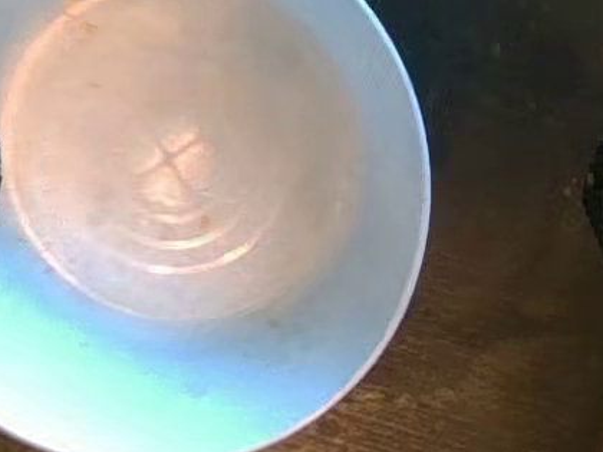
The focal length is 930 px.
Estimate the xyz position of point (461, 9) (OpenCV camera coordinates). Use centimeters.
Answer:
(3.6, -5.0, 21.2)

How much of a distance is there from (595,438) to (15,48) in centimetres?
17.1

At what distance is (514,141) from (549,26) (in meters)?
0.027

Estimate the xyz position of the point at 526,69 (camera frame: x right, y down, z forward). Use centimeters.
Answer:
(5.1, -3.6, 21.4)

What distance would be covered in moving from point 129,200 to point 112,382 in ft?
0.149

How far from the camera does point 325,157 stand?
0.222 m

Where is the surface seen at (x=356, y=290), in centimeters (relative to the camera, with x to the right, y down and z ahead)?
(1.2, 1.5, 21.6)

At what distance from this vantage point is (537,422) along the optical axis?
23.5 cm

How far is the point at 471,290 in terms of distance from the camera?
229mm

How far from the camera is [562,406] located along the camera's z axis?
0.765 ft

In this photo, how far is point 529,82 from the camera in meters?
0.215

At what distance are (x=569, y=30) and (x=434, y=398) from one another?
0.095 metres

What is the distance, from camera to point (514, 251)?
0.225m

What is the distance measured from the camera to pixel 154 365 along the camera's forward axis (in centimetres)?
22.8

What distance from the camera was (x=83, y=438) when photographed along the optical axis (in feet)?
0.677

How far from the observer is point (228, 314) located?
0.233 m

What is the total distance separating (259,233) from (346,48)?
0.052 meters
